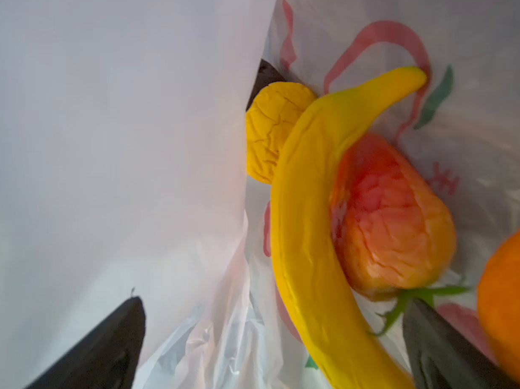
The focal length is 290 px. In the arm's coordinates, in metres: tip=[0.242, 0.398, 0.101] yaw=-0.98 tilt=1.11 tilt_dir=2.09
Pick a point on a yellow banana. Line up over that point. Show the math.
Yellow banana: pixel (312, 215)
Going straight down, the gripper lands at: (345, 283)
Offset right in the picture ~ -0.017 m
Offset up in the picture ~ 0.020 m
Picture right, in the arm's axes = (cos(yaw), sin(yaw)) = (cos(-0.98), sin(-0.98)) = (0.557, -0.830)
Picture up, in the arm's axes = (-sin(yaw), cos(yaw)) = (0.830, 0.557)
Move = offset right * picture right + offset up * picture up = -0.017 * (0.557, -0.830) + 0.020 * (0.830, 0.557) = (0.007, 0.025) m
New position = tip + move = (0.242, 0.398) + (0.007, 0.025) = (0.249, 0.423) m
Length of the move = sqrt(0.007**2 + 0.025**2) = 0.026 m
Lined up to begin with (within 0.02 m)? 0.026 >= 0.02, so no
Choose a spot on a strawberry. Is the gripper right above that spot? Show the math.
Strawberry: pixel (395, 215)
Going straight down, the gripper lands at: (345, 283)
Offset right in the picture ~ -0.002 m
Offset up in the picture ~ 0.021 m
Picture right, in the arm's axes = (cos(yaw), sin(yaw)) = (cos(-0.98), sin(-0.98)) = (0.557, -0.830)
Picture up, in the arm's axes = (-sin(yaw), cos(yaw)) = (0.830, 0.557)
Move = offset right * picture right + offset up * picture up = -0.002 * (0.557, -0.830) + 0.021 * (0.830, 0.557) = (0.016, 0.013) m
New position = tip + move = (0.242, 0.398) + (0.016, 0.013) = (0.258, 0.411) m
Length of the move = sqrt(0.016**2 + 0.013**2) = 0.021 m
Lined up (within 0.02 m)? 0.021 >= 0.02, so no
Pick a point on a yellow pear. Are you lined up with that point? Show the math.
Yellow pear: pixel (271, 127)
Going straight down, the gripper lands at: (345, 283)
Offset right in the picture ~ -0.082 m
Offset up in the picture ~ 0.032 m
Picture right, in the arm's axes = (cos(yaw), sin(yaw)) = (cos(-0.98), sin(-0.98)) = (0.557, -0.830)
Picture up, in the arm's axes = (-sin(yaw), cos(yaw)) = (0.830, 0.557)
Move = offset right * picture right + offset up * picture up = -0.082 * (0.557, -0.830) + 0.032 * (0.830, 0.557) = (-0.019, 0.086) m
New position = tip + move = (0.242, 0.398) + (-0.019, 0.086) = (0.223, 0.484) m
Length of the move = sqrt((-0.019)**2 + 0.086**2) = 0.088 m
Lined up (within 0.02 m)? 0.088 >= 0.02, so no
